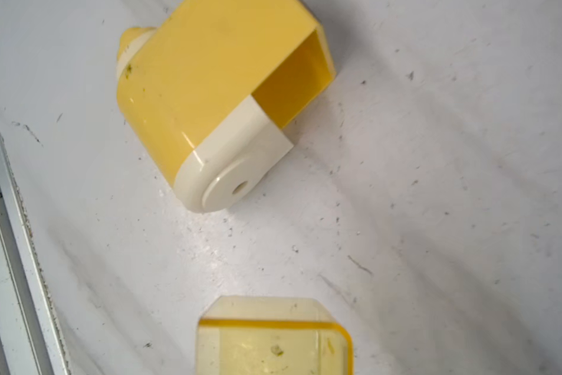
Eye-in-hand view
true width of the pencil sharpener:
3 in.
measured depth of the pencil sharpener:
6 in.
